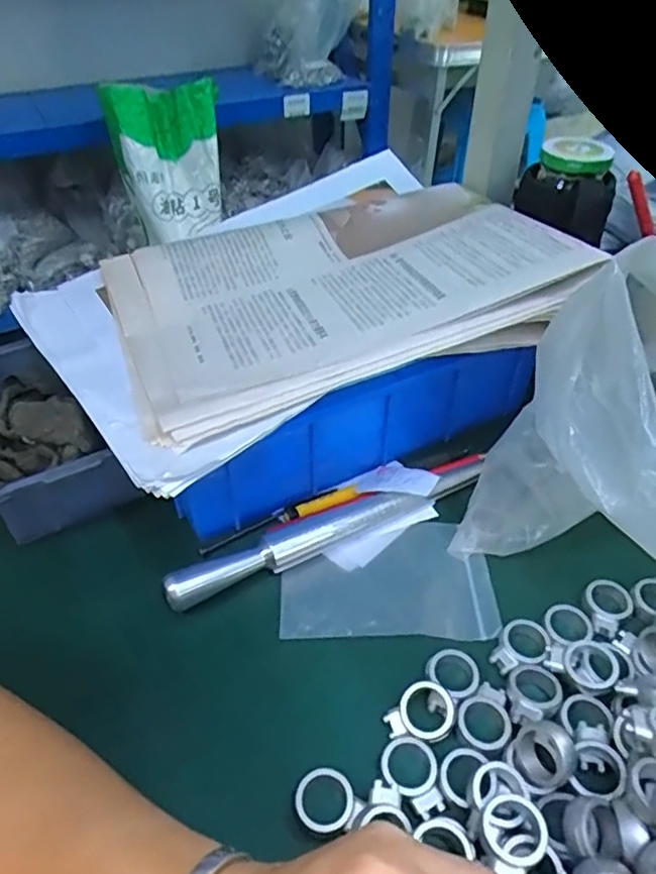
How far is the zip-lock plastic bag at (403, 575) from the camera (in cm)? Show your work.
Opposite edges: (280, 579), (492, 582)
Real size ≈ 12.5 cm
Apparent size = √((492 − 280)² + (582 − 579)²) = 212 px
Focal length ≈ 610 px
Depth = focal length × real size / apparent size = 610 × 12.5 / 212 = 36.0 cm
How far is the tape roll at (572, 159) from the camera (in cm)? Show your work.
Opposite edges: (539, 153), (613, 160)
Real size ≈ 5.1 cm
Apparent size = √((613 − 539)² + (160 − 153)²) = 74 px
Depth = focal length × real size / apparent size = 610 × 5.1 / 74 = 42.0 cm
